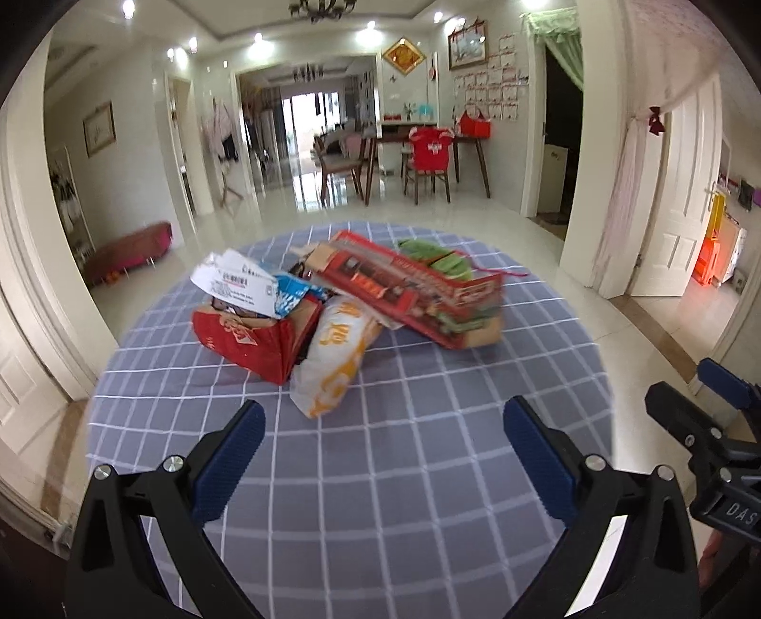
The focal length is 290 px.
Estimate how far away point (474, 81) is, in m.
2.463
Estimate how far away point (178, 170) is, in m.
2.334
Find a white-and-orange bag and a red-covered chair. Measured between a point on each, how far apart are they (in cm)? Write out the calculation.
White-and-orange bag: at (335, 352), depth ≈ 18.8 cm
Red-covered chair: at (429, 155), depth ≈ 249.6 cm
Difference across the image ≈ 165.5 cm
Depth difference = 249.6 - 18.8 = 230.8 cm
Straight-line distance = sqrt(difference across the image^2 + depth difference^2) = sqrt(165.5^2 + 230.8^2) = 284.0 cm
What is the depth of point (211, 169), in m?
3.270
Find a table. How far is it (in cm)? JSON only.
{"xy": [428, 476], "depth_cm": 15.4}
